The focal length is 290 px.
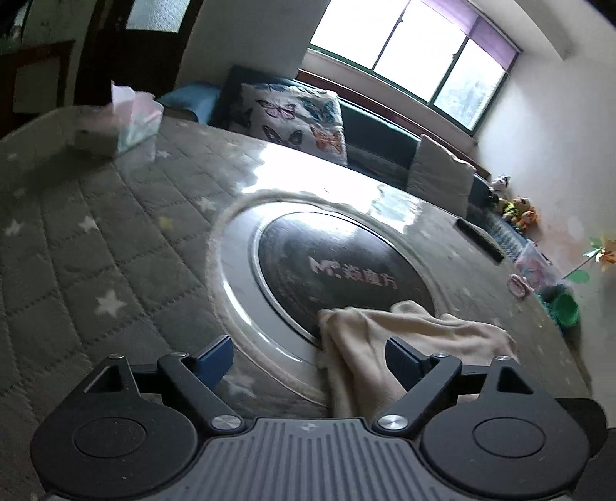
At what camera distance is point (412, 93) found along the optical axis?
2315 mm

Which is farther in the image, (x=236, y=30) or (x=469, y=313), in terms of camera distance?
(x=236, y=30)

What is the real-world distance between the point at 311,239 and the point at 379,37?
2708mm

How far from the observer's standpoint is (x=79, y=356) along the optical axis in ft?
0.434

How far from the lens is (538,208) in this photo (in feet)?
5.902

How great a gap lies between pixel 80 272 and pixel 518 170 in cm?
294.5

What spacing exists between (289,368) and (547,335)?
0.591 meters

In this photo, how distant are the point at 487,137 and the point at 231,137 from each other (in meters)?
3.041

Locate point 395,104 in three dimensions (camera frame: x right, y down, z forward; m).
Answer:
(0.795, -1.558, 2.275)

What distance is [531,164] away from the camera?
1.868m

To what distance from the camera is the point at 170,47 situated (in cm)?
135.3

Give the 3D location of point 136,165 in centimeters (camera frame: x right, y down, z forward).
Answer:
(-22.4, -13.5, 30.1)

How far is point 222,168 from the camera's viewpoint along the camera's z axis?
37.9 cm

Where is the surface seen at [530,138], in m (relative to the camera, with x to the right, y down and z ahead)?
(2.048, -1.235, 1.861)

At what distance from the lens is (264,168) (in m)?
0.429

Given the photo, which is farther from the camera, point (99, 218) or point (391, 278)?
point (391, 278)

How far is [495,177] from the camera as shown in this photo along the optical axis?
2283 mm

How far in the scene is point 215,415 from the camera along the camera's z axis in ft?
0.210

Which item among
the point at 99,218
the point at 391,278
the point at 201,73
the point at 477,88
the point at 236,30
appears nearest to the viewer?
the point at 99,218

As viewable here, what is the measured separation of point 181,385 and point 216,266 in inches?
6.94

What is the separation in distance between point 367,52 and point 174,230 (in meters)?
2.731

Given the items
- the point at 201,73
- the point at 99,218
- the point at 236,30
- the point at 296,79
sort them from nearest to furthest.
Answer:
the point at 99,218
the point at 236,30
the point at 201,73
the point at 296,79

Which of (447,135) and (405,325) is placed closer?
(405,325)
